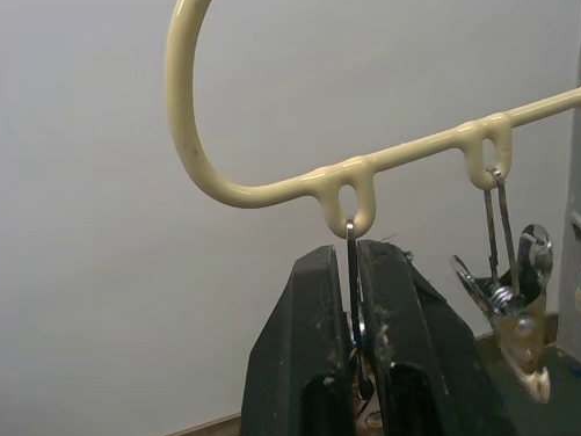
Out of pixel <318, 306> and pixel <29, 41>, the one further from the camera is pixel <29, 41>.
Out of pixel <75, 189> and pixel <324, 255>, the one further from the camera is pixel <75, 189>.
Out of pixel <271, 35> and pixel <565, 68>, the one further from the camera is pixel <565, 68>.
The Euclidean distance from pixel <271, 35> to pixel <75, 189> measures 35.1 cm.
The camera's distance to pixel <254, 434> comes out to 6.2 cm.
